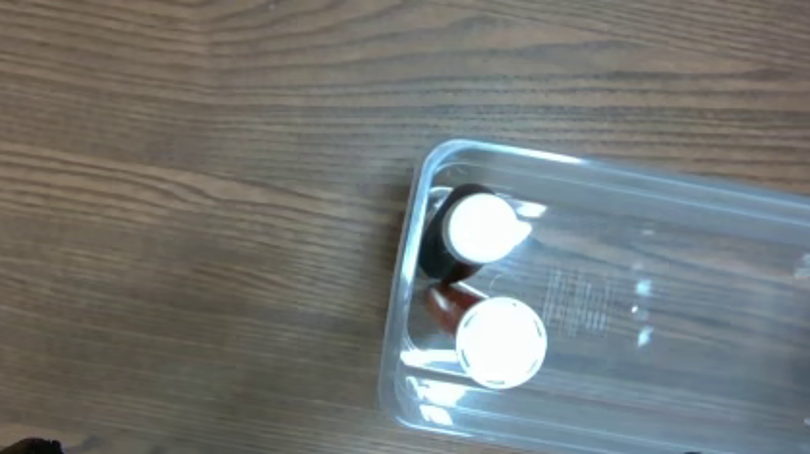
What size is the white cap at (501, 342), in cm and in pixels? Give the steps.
Physical size ≈ 3.4 cm
Endpoints: (501, 298), (501, 387)
Size in the image = 387 - 298 = 89 px
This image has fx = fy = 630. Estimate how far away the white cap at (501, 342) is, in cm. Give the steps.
Distance = focal length × physical size / size in the image = 630 × 3.4 / 89 = 24.1 cm
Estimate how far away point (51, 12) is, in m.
0.36
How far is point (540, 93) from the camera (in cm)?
37.8
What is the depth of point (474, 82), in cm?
37.5
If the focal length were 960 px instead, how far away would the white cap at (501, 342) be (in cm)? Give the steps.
Distance = focal length × physical size / size in the image = 960 × 3.4 / 89 = 36.7 cm
